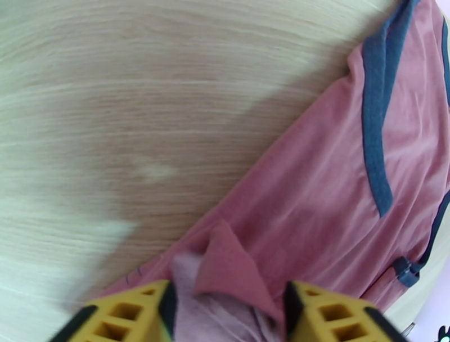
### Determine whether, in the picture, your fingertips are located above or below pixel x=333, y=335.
above

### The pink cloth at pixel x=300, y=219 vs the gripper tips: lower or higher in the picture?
higher

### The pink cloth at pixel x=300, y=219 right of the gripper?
yes

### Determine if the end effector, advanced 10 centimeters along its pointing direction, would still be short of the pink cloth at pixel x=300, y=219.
no

